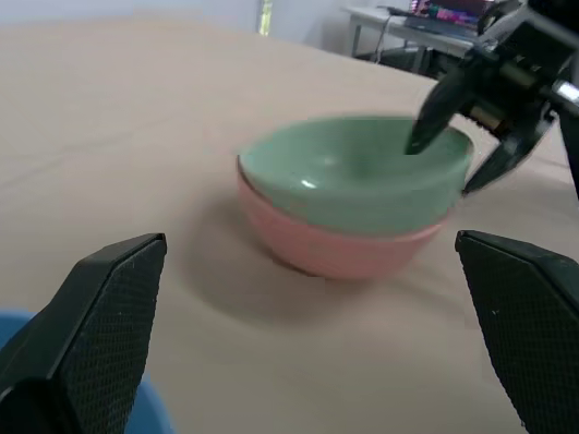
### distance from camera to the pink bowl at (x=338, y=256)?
23.4 centimetres or so.

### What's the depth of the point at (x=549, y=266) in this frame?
About 7.5 centimetres from the camera.

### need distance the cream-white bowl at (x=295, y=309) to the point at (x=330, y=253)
This photo doesn't show any cream-white bowl.

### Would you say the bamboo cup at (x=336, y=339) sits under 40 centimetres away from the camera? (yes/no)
There isn't a bamboo cup in this view.

